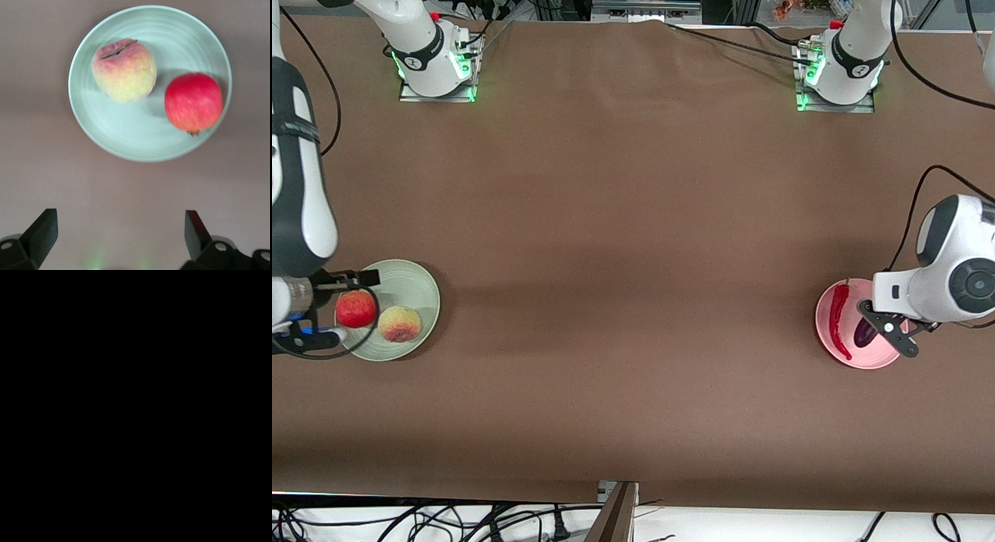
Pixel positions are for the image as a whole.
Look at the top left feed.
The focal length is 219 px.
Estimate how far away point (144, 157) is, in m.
0.366
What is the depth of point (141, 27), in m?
0.273
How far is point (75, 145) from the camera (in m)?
0.379
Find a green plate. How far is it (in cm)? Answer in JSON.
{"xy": [125, 140], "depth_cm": 36.1}
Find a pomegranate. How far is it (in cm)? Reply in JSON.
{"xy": [193, 103], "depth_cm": 25.7}
